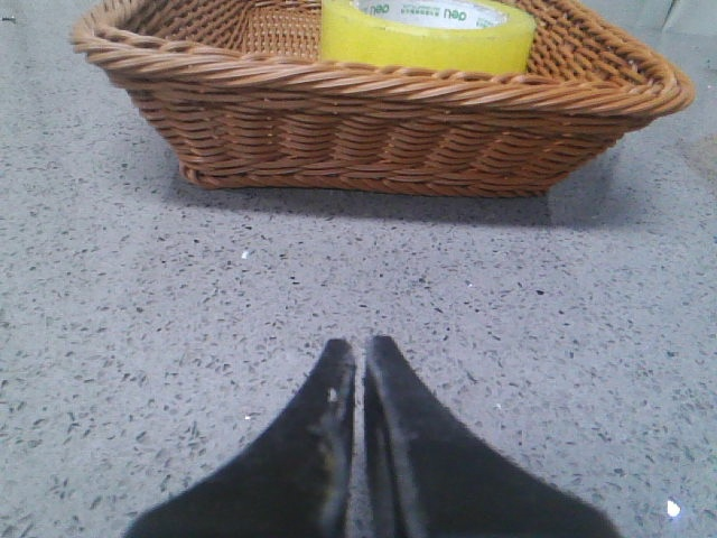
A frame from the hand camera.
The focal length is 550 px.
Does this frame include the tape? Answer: yep
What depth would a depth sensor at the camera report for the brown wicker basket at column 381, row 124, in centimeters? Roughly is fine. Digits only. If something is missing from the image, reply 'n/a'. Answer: 21
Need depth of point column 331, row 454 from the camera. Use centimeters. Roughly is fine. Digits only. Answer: 7
